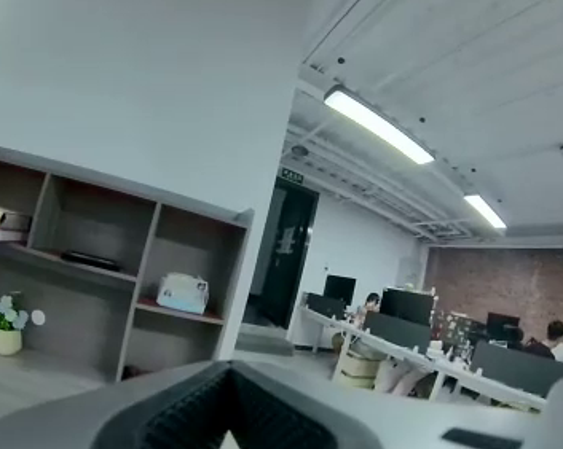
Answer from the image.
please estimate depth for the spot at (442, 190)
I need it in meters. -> 3.503 meters
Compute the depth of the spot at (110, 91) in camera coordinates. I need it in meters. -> 0.593 meters
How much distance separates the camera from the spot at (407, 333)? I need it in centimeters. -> 211.5 centimeters
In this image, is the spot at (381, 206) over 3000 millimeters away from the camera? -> Yes
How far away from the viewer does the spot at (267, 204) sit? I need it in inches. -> 32.3 inches
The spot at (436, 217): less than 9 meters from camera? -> Yes
